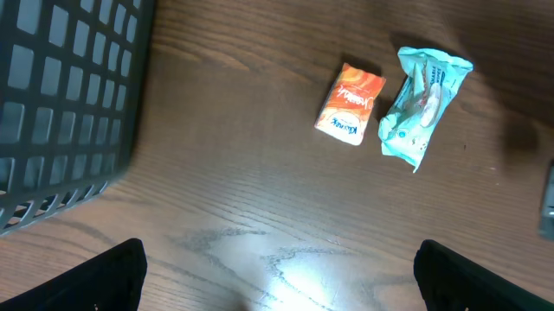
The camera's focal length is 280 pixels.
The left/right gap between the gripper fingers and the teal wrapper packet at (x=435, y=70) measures 0.152m to the right.
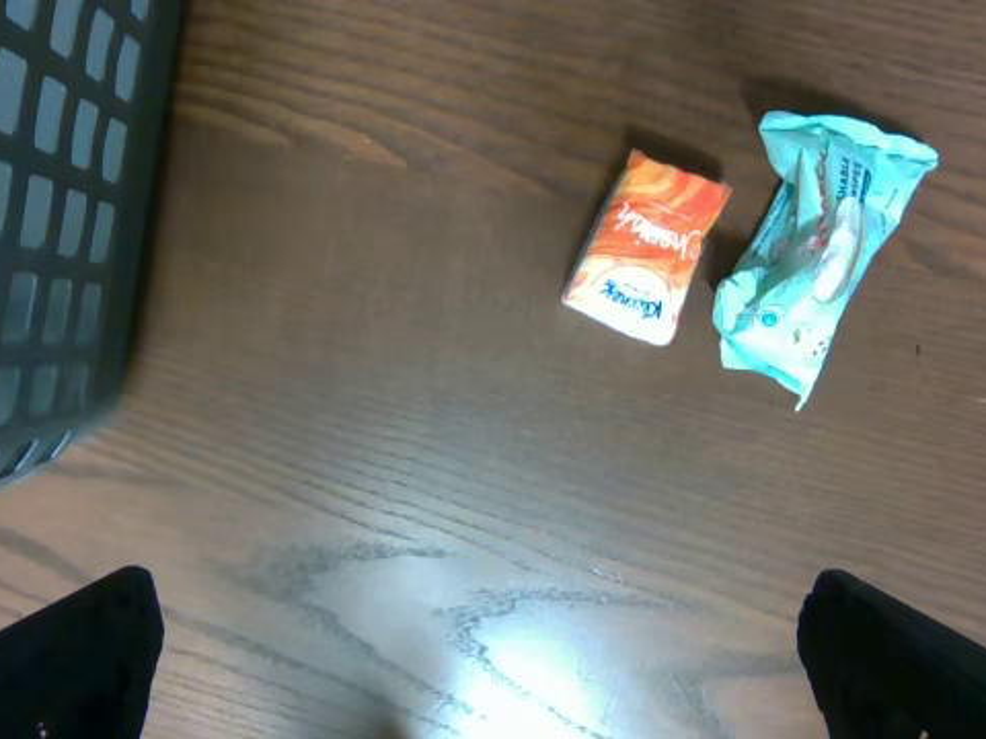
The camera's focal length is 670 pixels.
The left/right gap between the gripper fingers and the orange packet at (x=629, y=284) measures 0.065m to the right.
